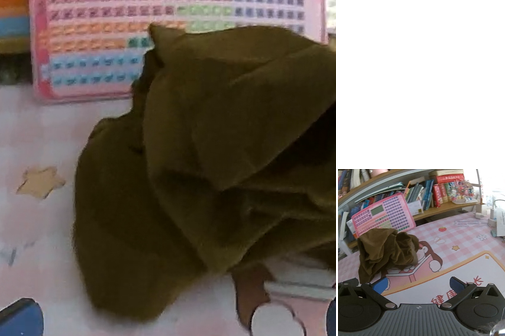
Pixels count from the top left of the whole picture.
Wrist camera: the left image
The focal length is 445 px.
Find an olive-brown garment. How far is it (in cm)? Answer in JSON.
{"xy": [245, 171], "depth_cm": 20.9}
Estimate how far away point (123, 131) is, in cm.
27.7
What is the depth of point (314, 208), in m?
0.220
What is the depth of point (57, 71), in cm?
38.7
